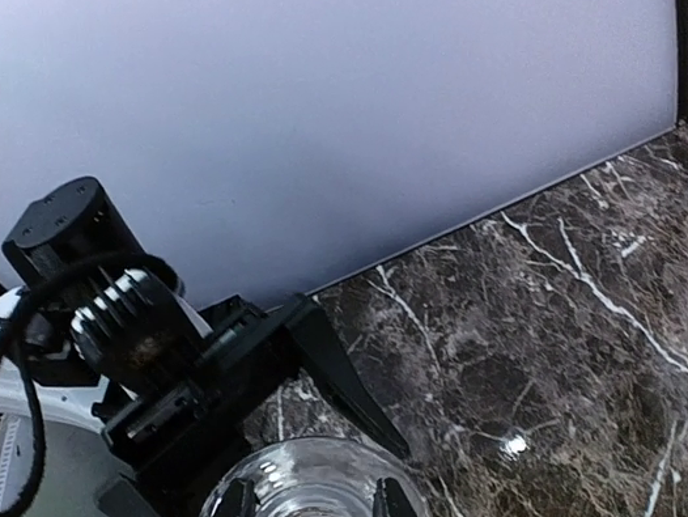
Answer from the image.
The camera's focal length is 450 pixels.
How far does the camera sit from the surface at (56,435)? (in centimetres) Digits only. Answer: 53.2
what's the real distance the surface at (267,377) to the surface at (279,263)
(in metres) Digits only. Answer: 0.378
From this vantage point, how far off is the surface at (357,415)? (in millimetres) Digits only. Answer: 188
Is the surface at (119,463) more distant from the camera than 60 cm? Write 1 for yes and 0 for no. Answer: 0
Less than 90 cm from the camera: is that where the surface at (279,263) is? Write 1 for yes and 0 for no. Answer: 1
